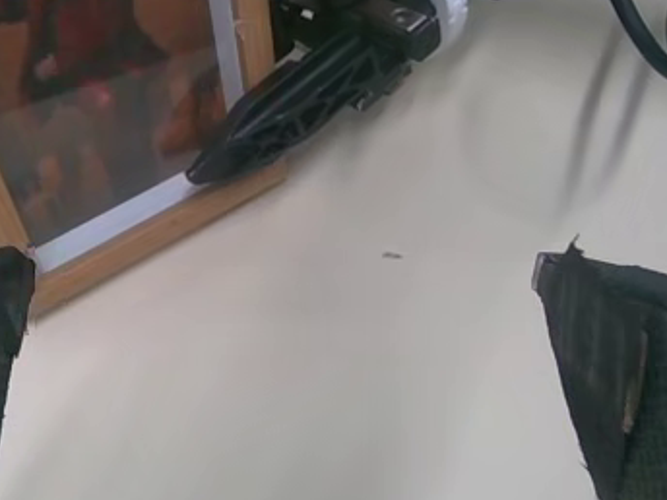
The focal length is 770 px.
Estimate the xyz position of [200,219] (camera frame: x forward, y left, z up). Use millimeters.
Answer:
(262, 46, 10)

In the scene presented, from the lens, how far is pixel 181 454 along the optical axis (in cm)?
22.2

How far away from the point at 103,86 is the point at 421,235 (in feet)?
0.391

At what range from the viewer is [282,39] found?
27.1 centimetres

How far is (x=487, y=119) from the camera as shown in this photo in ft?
0.998

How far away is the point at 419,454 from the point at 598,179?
12.8 cm

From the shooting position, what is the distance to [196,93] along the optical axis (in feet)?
0.789

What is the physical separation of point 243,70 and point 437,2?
67 mm

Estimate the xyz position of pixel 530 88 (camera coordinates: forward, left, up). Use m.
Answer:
(0.315, -0.077, 0.065)

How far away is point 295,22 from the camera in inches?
10.54

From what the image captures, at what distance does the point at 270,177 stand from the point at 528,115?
0.106 meters

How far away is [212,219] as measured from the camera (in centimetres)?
26.8

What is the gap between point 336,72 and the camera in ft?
0.812

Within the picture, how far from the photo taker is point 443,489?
224mm

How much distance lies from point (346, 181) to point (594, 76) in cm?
11.7

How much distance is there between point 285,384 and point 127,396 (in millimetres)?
49

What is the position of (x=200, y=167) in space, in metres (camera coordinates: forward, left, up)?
(0.245, 0.043, 0.027)

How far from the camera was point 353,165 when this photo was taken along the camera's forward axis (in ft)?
0.939
